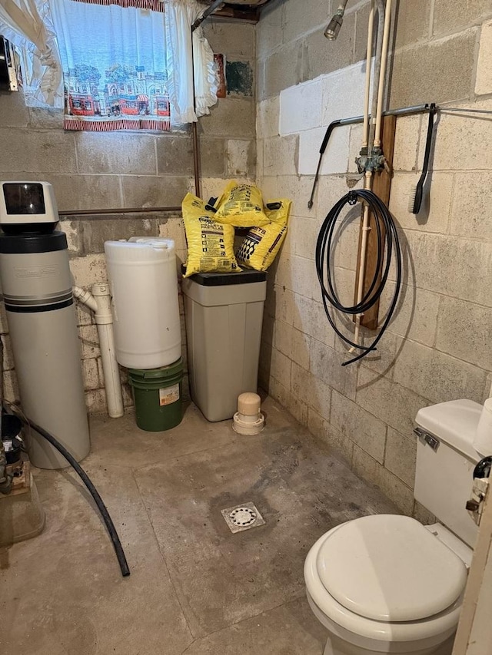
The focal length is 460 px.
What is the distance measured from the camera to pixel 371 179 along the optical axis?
195 cm

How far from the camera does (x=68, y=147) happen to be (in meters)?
2.52

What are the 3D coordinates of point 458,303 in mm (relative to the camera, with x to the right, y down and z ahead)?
(772, -87, 1665)

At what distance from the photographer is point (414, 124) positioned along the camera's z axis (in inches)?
68.7

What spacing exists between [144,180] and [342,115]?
1213 millimetres

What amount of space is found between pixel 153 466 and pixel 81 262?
1253 millimetres

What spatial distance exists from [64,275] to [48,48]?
1107 mm

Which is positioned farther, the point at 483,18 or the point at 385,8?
the point at 385,8

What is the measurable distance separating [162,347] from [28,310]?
752 mm

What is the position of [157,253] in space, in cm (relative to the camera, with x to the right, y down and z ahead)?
(-47, -39, 245)

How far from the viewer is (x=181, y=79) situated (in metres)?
2.61

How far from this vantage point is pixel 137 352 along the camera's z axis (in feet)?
8.56

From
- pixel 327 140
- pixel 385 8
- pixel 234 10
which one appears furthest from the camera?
pixel 234 10

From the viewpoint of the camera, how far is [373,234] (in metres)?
1.98

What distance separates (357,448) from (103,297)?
167 cm

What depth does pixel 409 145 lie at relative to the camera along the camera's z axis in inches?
70.2

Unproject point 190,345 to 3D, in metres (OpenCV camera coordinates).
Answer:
(-0.36, 0.12, 2.97)

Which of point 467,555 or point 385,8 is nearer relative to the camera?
point 467,555

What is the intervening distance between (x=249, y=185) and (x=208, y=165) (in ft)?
0.95

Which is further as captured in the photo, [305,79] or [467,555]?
[305,79]

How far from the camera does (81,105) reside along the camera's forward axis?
247 centimetres

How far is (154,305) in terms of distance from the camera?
2533mm

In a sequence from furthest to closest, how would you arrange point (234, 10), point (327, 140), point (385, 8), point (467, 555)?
point (234, 10) > point (327, 140) > point (385, 8) > point (467, 555)
